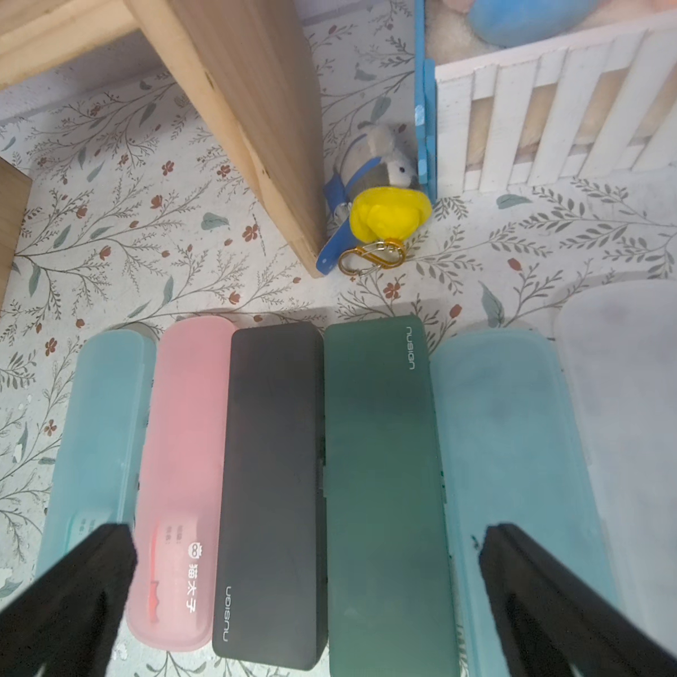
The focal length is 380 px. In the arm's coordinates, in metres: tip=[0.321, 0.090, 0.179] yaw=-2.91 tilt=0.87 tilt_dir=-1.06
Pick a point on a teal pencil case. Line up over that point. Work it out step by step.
Teal pencil case: pixel (99, 440)
Going straight down, the gripper lands at: (386, 513)
Error right in the image: about -0.237 m
Error up in the image: about 0.045 m
Image right, in the arm's axes = (cos(yaw), sin(yaw)) = (cos(-2.91), sin(-2.91)) = (-0.973, -0.230)
Image up, in the arm's axes = (-sin(yaw), cos(yaw)) = (0.230, -0.973)
Move = error right * image right + error up * image up = -0.237 * (-0.973, -0.230) + 0.045 * (0.230, -0.973) = (0.241, 0.011) m
Target = tip + move = (0.321, 0.090) + (0.241, 0.011) = (0.562, 0.101) m
Length of the move = sqrt(0.241^2 + 0.011^2) = 0.241 m
Lined up before moving (within 0.02 m)? 0.241 >= 0.02, so no
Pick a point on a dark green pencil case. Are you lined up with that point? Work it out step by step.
Dark green pencil case: pixel (383, 486)
Going straight down, the gripper lands at: (386, 513)
Error right in the image: about -0.001 m
Error up in the image: about 0.014 m
Image right, in the arm's axes = (cos(yaw), sin(yaw)) = (cos(-2.91), sin(-2.91)) = (-0.973, -0.230)
Image up, in the arm's axes = (-sin(yaw), cos(yaw)) = (0.230, -0.973)
Move = error right * image right + error up * image up = -0.001 * (-0.973, -0.230) + 0.014 * (0.230, -0.973) = (0.004, -0.013) m
Target = tip + move = (0.321, 0.090) + (0.004, -0.013) = (0.325, 0.077) m
Length of the move = sqrt(0.004^2 + (-0.013)^2) = 0.014 m
Lined up (within 0.02 m)? 0.014 < 0.02, so yes
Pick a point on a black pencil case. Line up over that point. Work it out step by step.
Black pencil case: pixel (269, 491)
Going straight down, the gripper lands at: (386, 513)
Error right in the image: about -0.075 m
Error up in the image: about 0.010 m
Image right, in the arm's axes = (cos(yaw), sin(yaw)) = (cos(-2.91), sin(-2.91)) = (-0.973, -0.230)
Image up, in the arm's axes = (-sin(yaw), cos(yaw)) = (0.230, -0.973)
Move = error right * image right + error up * image up = -0.075 * (-0.973, -0.230) + 0.010 * (0.230, -0.973) = (0.075, 0.008) m
Target = tip + move = (0.321, 0.090) + (0.075, 0.008) = (0.396, 0.098) m
Length of the move = sqrt(0.075^2 + 0.008^2) = 0.075 m
Lined up before moving (within 0.02 m)? 0.075 >= 0.02, so no
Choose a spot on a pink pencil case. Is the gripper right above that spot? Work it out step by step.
Pink pencil case: pixel (181, 469)
Going straight down, the gripper lands at: (386, 513)
Error right in the image: about -0.157 m
Error up in the image: about 0.024 m
Image right, in the arm's axes = (cos(yaw), sin(yaw)) = (cos(-2.91), sin(-2.91)) = (-0.973, -0.230)
Image up, in the arm's axes = (-sin(yaw), cos(yaw)) = (0.230, -0.973)
Move = error right * image right + error up * image up = -0.157 * (-0.973, -0.230) + 0.024 * (0.230, -0.973) = (0.158, 0.013) m
Target = tip + move = (0.321, 0.090) + (0.158, 0.013) = (0.479, 0.103) m
Length of the move = sqrt(0.158^2 + 0.013^2) = 0.159 m
Lined up (within 0.02 m)? 0.159 >= 0.02, so no
